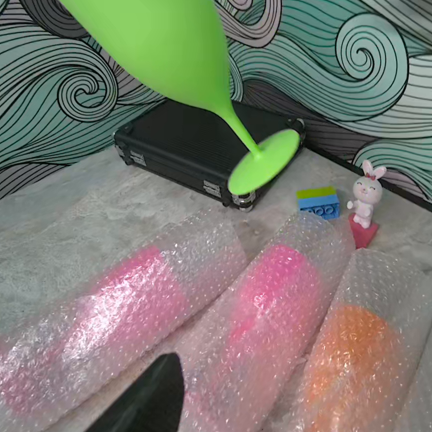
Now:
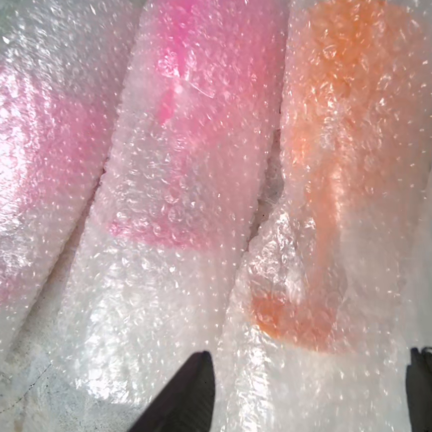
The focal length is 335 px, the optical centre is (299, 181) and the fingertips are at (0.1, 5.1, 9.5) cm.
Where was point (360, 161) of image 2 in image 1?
[353, 408]
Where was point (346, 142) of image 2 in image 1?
[348, 392]
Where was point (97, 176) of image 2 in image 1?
[159, 343]
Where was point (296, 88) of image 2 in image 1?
[328, 347]
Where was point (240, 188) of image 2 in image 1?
[264, 397]
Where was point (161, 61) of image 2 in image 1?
[256, 297]
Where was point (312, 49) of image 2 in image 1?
[343, 330]
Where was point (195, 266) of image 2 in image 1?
out of view
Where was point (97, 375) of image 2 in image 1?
out of view
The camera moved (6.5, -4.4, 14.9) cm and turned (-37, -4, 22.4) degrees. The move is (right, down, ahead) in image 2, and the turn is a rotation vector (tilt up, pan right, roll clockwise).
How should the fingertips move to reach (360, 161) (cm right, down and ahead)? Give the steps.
Match in image 1: (353, 408)
Lens distortion: small, but non-square pixels can throw off triangulation
Depth ≈ 17.8 cm
Right of the camera = (x − centre x) × depth / focal length = (360 − 299) × 17.8 / 335 = 3.2 cm
Down from the camera = (y − centre y) × depth / focal length = (161 − 181) × 17.8 / 335 = -1.1 cm
Offset = (right, down, depth) − fingertips = (3.2, -1.1, 17.8) − (0.1, 5.1, 9.5) = (3.1, -6.2, 8.3) cm
Between the fingers? no
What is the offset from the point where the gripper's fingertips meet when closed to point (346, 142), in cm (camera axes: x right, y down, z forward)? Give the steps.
Match in image 1: (348, 392)
Lens distortion: small, but non-square pixels can throw off triangulation
Depth ≈ 17.5 cm
Right of the camera = (x − centre x) × depth / focal length = (346 − 299) × 17.5 / 335 = 2.5 cm
Down from the camera = (y − centre y) × depth / focal length = (142 − 181) × 17.5 / 335 = -2.0 cm
Offset = (right, down, depth) − fingertips = (2.5, -2.0, 17.5) − (0.1, 5.1, 9.5) = (2.4, -7.1, 8.0) cm
Between the fingers? no
